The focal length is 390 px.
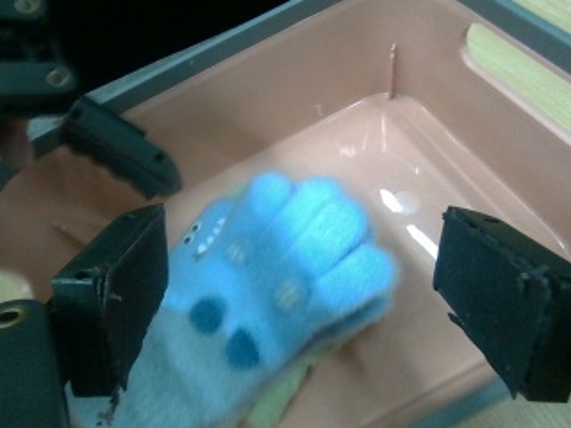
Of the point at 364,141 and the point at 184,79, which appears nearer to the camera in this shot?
the point at 184,79

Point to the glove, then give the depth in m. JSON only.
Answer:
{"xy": [261, 286], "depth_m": 0.149}

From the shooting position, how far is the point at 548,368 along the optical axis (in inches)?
2.73

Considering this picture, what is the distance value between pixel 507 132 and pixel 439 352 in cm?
11.5

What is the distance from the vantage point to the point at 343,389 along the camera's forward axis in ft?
0.612

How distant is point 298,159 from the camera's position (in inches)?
10.17

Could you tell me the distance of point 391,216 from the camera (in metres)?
0.227

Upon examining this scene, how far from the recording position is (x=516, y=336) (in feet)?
0.240

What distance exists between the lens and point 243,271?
6.06 inches

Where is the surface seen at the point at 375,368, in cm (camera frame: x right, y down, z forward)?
(4.3, 7.4, 18.9)

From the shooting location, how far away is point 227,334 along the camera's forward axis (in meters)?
0.143

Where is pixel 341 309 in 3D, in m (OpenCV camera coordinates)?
(0.020, 0.034, 0.141)

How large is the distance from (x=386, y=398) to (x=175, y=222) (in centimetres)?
16.0

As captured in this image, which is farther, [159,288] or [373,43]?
[373,43]

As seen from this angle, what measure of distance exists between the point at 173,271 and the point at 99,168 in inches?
3.69

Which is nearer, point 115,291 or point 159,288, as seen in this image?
point 115,291

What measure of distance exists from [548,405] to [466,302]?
0.425 ft

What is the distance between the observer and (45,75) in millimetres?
111
